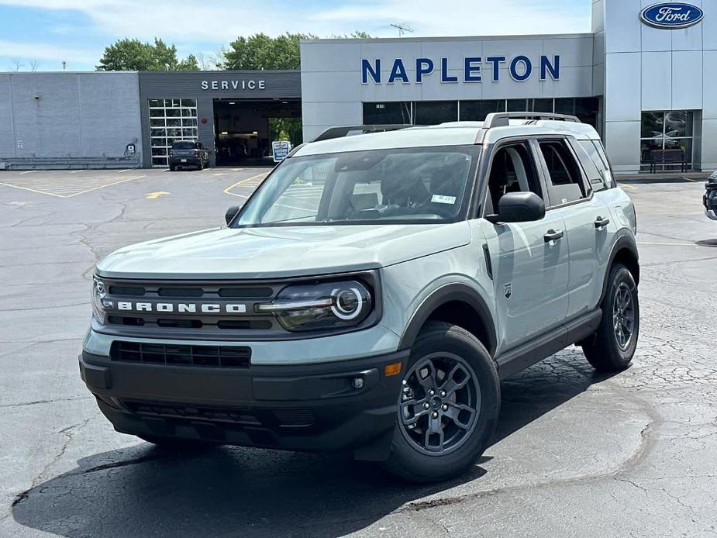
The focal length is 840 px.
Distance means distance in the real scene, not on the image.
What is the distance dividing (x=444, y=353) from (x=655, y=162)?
3790 centimetres

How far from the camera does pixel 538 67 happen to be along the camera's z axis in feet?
134

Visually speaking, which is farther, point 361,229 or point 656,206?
point 656,206

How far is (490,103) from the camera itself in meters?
41.8

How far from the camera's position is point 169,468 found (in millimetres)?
4938

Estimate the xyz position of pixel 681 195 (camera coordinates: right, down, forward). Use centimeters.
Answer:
(1093, -248, 2853)

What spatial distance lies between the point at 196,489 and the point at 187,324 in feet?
3.42

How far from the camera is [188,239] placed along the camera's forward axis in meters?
5.05

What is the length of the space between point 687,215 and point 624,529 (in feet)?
63.0

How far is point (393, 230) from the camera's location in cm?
468

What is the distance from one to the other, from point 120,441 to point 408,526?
2333 mm

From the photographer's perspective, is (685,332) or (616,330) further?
(685,332)

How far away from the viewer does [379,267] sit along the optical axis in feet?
13.3

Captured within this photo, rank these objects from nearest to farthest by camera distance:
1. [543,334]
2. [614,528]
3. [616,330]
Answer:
[614,528]
[543,334]
[616,330]

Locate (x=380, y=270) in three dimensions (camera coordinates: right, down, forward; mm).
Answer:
(104, 9, 4051)

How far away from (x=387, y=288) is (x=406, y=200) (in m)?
1.25

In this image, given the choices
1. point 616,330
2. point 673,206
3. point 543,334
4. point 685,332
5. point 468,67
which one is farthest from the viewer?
point 468,67

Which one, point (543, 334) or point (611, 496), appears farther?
point (543, 334)

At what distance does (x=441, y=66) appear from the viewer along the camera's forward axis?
1598 inches

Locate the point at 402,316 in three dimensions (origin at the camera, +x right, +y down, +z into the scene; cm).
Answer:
(22, 23, 411)

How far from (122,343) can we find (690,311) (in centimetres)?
696

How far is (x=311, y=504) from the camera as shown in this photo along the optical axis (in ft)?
14.1

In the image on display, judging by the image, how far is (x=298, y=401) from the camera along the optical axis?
3824mm
